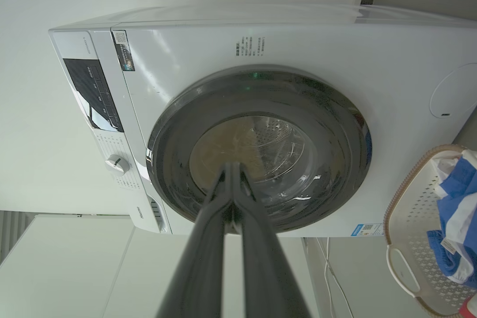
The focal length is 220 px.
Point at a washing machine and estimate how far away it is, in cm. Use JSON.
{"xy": [314, 92], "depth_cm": 35.8}
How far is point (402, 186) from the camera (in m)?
0.478
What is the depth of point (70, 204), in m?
1.598
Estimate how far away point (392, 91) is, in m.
0.399
